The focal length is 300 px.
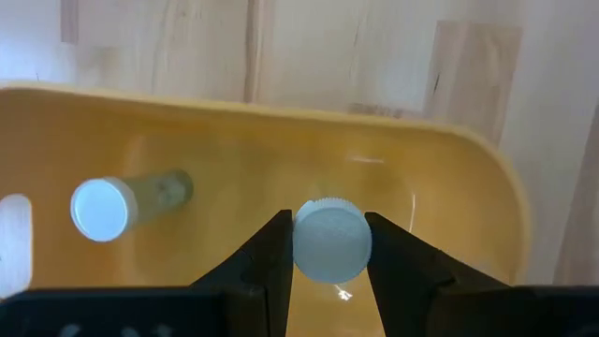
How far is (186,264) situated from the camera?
0.187 meters

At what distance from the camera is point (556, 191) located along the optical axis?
0.162 m

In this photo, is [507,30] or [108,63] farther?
[108,63]

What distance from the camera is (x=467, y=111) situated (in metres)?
0.162

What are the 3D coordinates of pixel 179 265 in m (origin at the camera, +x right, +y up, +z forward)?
(-0.076, -0.058, 0.187)

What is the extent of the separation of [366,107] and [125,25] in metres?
0.146

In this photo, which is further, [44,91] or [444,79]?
[444,79]

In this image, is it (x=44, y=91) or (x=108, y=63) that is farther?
(x=108, y=63)

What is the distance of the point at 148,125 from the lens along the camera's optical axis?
0.571ft

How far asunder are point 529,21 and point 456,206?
101mm

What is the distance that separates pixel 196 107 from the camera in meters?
0.096

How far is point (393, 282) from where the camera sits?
79 millimetres

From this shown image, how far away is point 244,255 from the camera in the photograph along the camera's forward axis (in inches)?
2.82

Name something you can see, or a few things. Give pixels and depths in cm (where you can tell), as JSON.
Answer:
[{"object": "yellow bin", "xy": [468, 159]}, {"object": "white-capped bottle", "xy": [332, 240], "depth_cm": 9.4}]

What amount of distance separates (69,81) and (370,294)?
0.220 meters

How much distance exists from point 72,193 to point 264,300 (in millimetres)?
143

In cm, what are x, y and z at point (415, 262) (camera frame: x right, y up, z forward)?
(2.5, -2.1, 6.8)

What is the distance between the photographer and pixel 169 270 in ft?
0.617
